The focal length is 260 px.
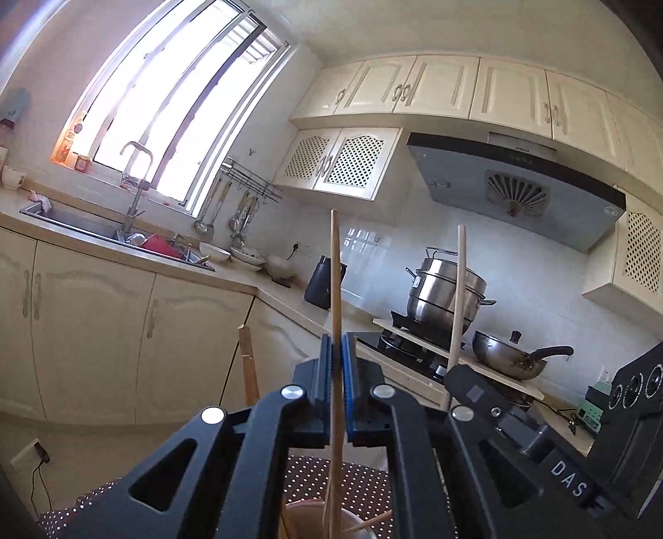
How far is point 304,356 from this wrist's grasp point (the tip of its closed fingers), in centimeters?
73.8

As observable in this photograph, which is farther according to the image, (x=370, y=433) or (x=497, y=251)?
(x=497, y=251)

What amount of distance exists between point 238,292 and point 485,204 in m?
1.160

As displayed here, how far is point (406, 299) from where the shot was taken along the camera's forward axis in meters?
1.270

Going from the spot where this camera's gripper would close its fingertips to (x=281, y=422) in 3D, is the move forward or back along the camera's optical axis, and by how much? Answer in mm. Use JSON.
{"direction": "back", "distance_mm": 67}

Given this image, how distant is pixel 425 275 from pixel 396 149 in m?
0.660

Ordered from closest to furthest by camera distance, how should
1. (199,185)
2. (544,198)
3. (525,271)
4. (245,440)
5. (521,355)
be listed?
(245,440) < (521,355) < (544,198) < (525,271) < (199,185)

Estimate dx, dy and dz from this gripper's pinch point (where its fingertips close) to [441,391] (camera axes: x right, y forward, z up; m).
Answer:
(0.282, 0.448, -0.264)

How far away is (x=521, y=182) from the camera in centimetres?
73.5

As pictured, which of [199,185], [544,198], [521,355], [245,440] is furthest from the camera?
[199,185]

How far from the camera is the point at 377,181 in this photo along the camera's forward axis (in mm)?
1105

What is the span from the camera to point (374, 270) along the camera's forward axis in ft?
4.606

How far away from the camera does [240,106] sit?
1.206m

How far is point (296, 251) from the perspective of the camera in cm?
171.6

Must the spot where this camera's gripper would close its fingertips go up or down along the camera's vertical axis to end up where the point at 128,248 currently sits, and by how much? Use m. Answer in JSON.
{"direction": "up", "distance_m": 0.123}

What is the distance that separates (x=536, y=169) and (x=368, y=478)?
948mm

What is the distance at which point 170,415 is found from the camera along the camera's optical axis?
0.786m

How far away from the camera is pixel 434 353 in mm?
803

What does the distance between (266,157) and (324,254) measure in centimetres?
72.1

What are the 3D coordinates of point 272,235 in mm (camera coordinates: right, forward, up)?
(-412, 1657, 280)

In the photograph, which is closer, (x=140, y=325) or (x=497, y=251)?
(x=140, y=325)

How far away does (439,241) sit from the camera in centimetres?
122.5

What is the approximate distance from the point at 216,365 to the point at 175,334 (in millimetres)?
255

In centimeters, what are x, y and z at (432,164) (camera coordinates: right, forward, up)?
(40.7, 91.7, 46.3)

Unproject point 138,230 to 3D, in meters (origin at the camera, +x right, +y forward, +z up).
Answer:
(-0.922, 0.930, 0.219)

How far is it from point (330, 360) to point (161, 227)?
1326 millimetres
